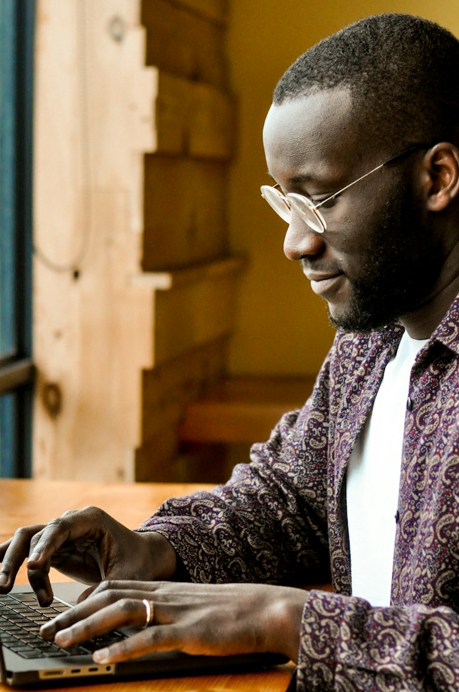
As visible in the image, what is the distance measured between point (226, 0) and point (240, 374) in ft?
3.55

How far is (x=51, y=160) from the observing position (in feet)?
8.78

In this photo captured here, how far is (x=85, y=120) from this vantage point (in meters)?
2.65

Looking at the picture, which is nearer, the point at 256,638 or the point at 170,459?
the point at 256,638

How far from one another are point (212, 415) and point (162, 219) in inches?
21.0

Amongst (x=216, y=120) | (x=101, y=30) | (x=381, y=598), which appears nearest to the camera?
(x=381, y=598)

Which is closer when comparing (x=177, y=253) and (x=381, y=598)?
(x=381, y=598)

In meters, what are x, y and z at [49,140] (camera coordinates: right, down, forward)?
(-0.42, -0.48, 2.68)

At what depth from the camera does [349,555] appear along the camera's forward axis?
134cm

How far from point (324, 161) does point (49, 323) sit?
1644 millimetres

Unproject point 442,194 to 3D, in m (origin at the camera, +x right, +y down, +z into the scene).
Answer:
(0.23, -0.16, 1.21)

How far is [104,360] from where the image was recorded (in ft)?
8.82

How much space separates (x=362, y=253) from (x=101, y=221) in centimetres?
151

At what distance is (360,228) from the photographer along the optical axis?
120cm

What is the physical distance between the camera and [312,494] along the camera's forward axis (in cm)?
141

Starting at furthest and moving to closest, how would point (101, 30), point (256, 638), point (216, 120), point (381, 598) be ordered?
point (216, 120) > point (101, 30) > point (381, 598) > point (256, 638)

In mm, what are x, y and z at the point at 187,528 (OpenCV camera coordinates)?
(-49, 213, 1309)

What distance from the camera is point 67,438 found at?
2.76m

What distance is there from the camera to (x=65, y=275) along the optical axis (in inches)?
106

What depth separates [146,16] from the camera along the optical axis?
8.57ft

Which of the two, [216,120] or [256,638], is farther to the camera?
[216,120]

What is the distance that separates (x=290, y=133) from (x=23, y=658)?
60cm

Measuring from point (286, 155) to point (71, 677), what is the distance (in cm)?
58
